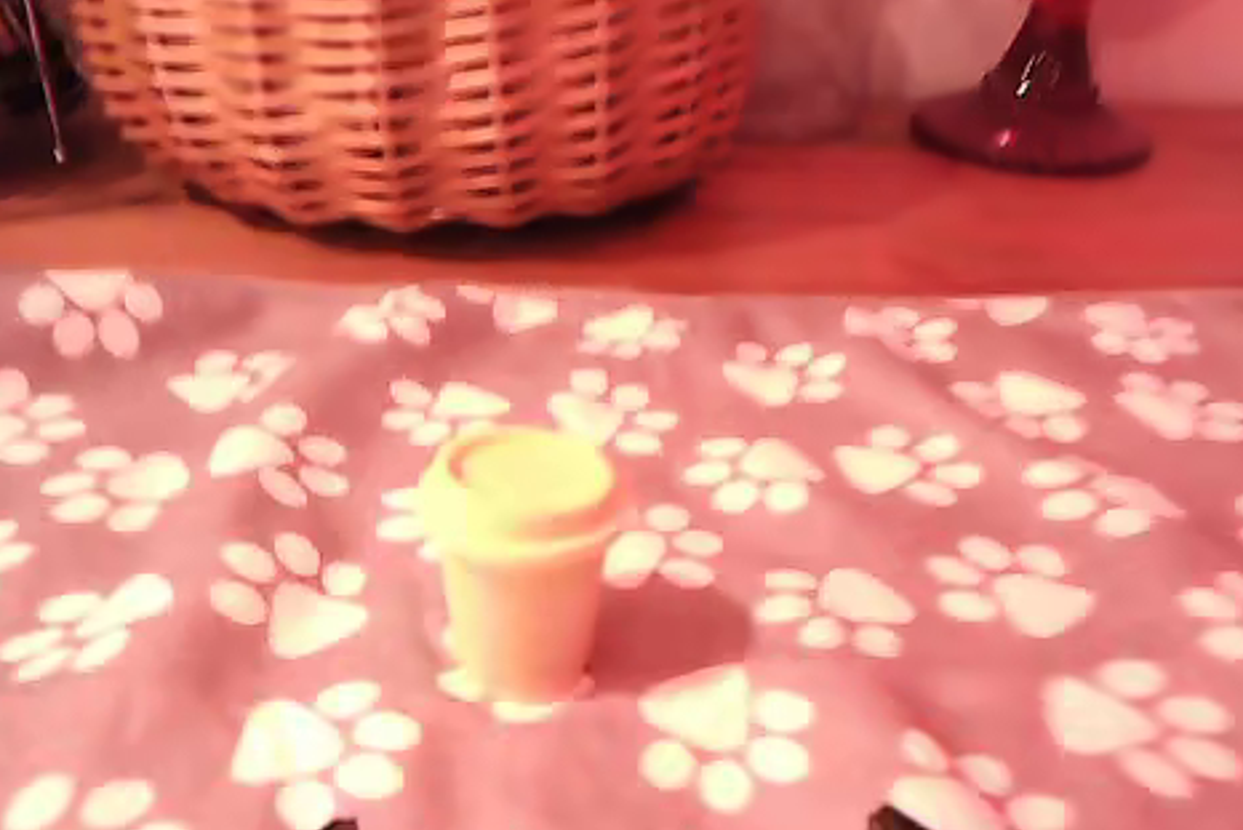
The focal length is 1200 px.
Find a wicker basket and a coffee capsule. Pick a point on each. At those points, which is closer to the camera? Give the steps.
Wicker basket: at (404, 68), depth ≈ 33.2 cm
Coffee capsule: at (516, 561), depth ≈ 19.2 cm
Depths: 19.2 < 33.2
Closer to the camera: coffee capsule
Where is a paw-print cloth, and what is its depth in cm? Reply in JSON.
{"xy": [1193, 468], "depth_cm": 28.6}
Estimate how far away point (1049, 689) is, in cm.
22.3
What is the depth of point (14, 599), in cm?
23.7
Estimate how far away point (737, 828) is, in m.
0.194
